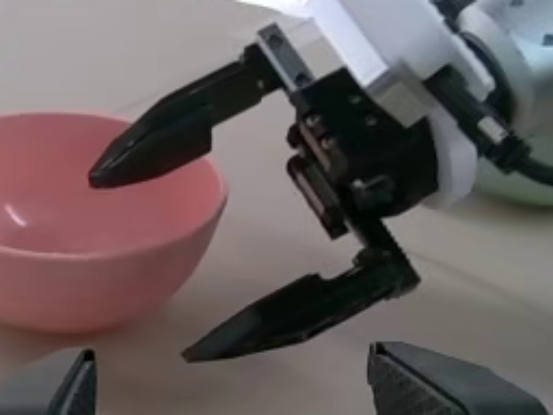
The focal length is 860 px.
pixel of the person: can't see any person
pink bowl (x, y): (48, 221)
